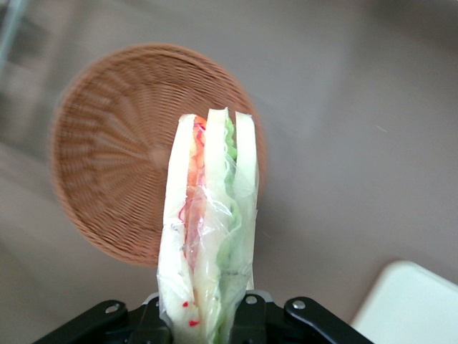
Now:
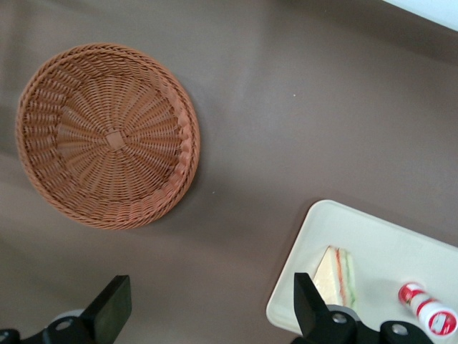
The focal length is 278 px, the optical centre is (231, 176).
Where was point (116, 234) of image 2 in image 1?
[142, 269]
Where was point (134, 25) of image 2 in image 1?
[200, 30]
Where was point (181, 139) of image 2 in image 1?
hidden
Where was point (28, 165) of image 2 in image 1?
[56, 174]
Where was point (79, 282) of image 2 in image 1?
hidden
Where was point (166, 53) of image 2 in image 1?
[233, 64]
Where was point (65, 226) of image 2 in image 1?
[85, 251]
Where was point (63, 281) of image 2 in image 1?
[71, 316]
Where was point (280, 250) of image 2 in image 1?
hidden
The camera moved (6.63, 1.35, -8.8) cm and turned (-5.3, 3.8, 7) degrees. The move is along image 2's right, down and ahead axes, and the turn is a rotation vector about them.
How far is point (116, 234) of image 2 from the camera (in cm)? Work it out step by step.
Same point in image 1: (142, 269)
Lens distortion: small
With the camera's turn undone = (142, 269) rotated by (5.3, -3.8, -7) degrees = (135, 254)
Disparity in y = 254 - 234 = 20 px
Pixels from centre = 254 - 176 = 78 px
Depth = (focal length · move down - pixels from centre · move ahead) / disparity = (278 · 1.35 - 78 · (-8.8)) / 20 = (375.3 - (-686.4)) / 20 = 1061.7 / 20 = 53.1 cm
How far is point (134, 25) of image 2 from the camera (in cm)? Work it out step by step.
Same point in image 1: (200, 30)
Lens distortion: small
With the camera's turn undone = (200, 30) rotated by (5.3, -3.8, -7) degrees = (158, 0)
Disparity in y = 0 - 25 = -25 px
Pixels from centre = 0 - 176 = -176 px
Depth = (focal length · move down - pixels from centre · move ahead) / disparity = (278 · 1.35 - (-176) · (-8.8)) / (-25) = (375.3 - 1548.8) / (-25) = -1173.5 / (-25) = 46.9 cm
